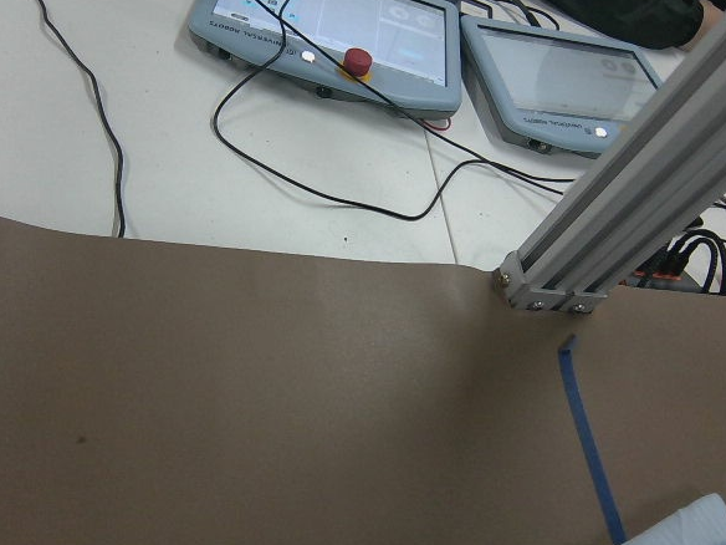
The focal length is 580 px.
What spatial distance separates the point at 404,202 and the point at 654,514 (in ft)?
1.116

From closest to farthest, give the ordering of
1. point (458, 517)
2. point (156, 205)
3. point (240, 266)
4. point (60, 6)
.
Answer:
point (458, 517)
point (240, 266)
point (156, 205)
point (60, 6)

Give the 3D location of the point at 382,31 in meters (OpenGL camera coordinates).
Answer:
(0.022, 0.280, -0.673)

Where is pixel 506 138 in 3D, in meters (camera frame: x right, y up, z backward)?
(0.167, 0.156, -0.676)

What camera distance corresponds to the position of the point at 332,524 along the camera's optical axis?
0.272 metres

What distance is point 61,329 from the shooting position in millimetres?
284

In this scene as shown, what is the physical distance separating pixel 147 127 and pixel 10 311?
0.286 metres

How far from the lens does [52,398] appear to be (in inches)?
10.44

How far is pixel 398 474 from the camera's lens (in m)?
0.295

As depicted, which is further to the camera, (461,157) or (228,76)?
(461,157)

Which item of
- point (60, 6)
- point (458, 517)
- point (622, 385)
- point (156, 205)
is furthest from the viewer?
point (60, 6)

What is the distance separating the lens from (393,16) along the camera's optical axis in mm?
698

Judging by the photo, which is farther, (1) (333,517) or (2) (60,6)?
(2) (60,6)

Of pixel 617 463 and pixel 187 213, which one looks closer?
pixel 617 463

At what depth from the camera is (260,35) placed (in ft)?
1.960

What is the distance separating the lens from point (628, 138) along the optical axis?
29.2cm

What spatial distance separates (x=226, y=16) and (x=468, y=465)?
19.99 inches

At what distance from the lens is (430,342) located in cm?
34.7

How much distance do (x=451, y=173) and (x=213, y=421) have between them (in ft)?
1.356

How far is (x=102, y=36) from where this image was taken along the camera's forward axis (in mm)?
573

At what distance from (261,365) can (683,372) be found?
0.944 ft

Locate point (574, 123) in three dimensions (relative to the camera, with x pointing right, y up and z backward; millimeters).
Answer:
(252, 177, -692)

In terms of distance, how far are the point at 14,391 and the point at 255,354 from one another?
0.113 m
